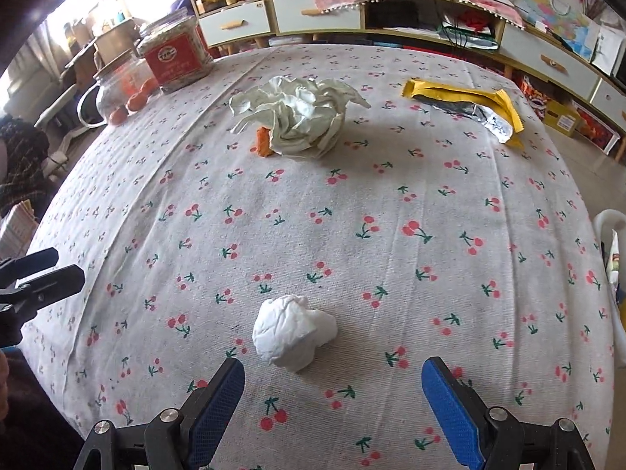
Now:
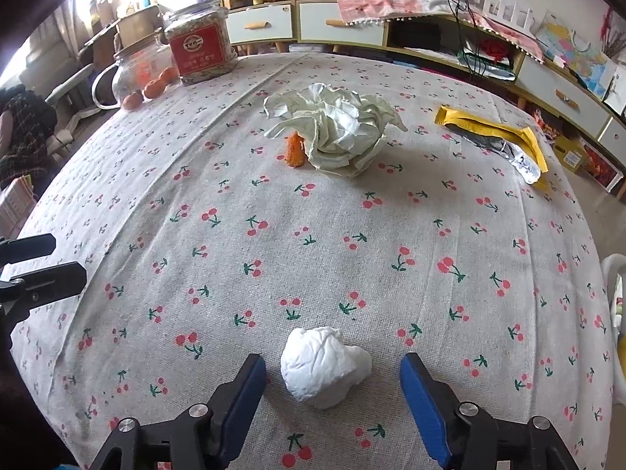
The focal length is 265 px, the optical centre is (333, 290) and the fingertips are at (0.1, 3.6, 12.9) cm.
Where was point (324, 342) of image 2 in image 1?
[286, 307]
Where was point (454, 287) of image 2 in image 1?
[420, 248]
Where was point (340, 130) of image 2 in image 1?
[297, 116]
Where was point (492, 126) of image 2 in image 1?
[461, 91]
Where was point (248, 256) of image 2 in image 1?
[226, 242]
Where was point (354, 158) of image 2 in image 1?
[316, 139]
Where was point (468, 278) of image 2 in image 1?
[435, 239]
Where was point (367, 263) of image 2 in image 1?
[332, 235]
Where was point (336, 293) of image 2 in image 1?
[304, 265]
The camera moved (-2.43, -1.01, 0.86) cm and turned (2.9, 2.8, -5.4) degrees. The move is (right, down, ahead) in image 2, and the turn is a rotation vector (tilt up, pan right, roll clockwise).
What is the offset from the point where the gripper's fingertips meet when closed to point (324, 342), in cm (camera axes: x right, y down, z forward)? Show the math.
Match in image 1: (286, 307)
Lens distortion: small
Corrected for the turn = (286, 307) rotated by (-2.9, -2.8, 5.4) degrees = (270, 316)
Parallax in x = 270 - 324 = -54 px
Pixels from centre = 270 - 333 = -63 px
Depth = (focal length * move right - pixels from centre * move ahead) / parallax = (265 * (-2.43) - (-63) * 0.86) / (-54) = (-643.95 - (-54.18)) / (-54) = -589.77 / (-54) = 10.9 cm
Right of the camera = (x - centre x) * depth / focal length = (324 - 333) * 10.9 / 265 = -0.4 cm
Down from the camera = (y - centre y) * depth / focal length = (342 - 290) * 10.9 / 265 = 2.1 cm
Offset = (right, down, depth) - fingertips = (-0.4, 2.1, 10.9) - (0.1, 3.6, 12.9) = (-0.5, -1.5, -2.0) cm
Would closing now pinch that exact spot? no
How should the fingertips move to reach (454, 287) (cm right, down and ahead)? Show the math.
Match in image 1: (420, 248)
Lens distortion: too large to triangulate
Depth by eye: about 14.0 cm
Right of the camera: about 6.9 cm
Down from the camera: about -0.2 cm
Offset = (right, down, depth) - fingertips = (6.9, -0.2, 14.0) - (0.1, 3.6, 12.9) = (6.8, -3.8, 1.1) cm
Would closing now pinch that exact spot? no
